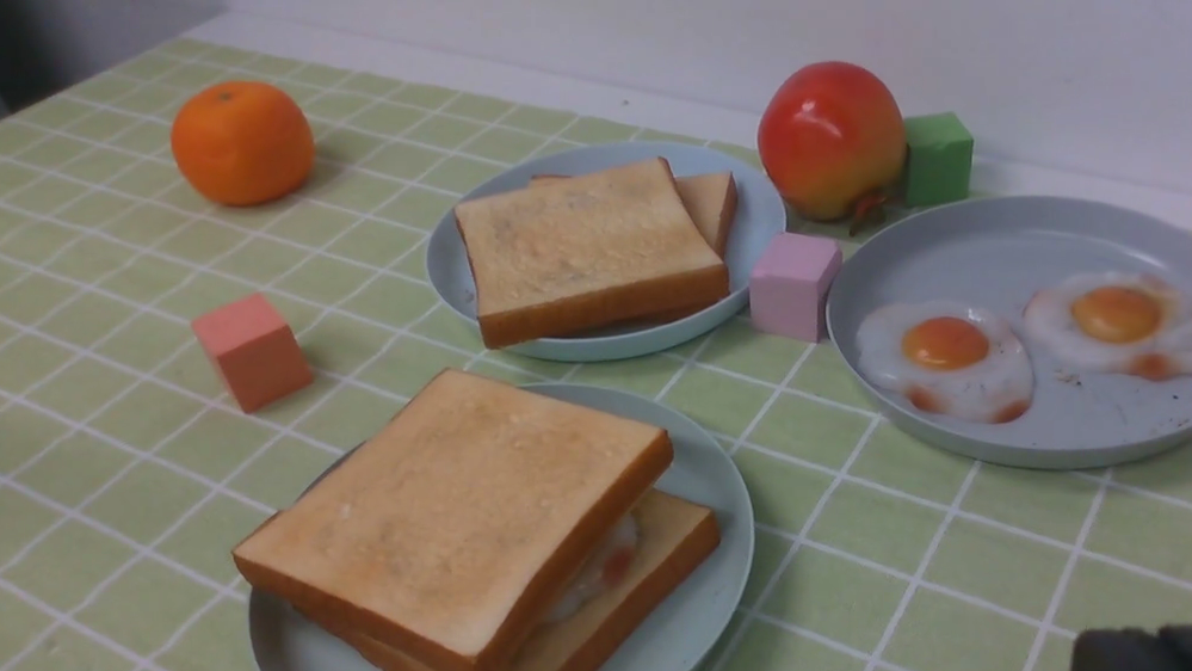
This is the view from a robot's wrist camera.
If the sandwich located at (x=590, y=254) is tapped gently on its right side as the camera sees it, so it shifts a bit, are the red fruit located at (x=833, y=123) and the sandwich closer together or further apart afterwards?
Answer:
further apart
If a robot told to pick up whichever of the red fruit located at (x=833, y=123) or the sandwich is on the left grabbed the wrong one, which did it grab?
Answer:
the red fruit
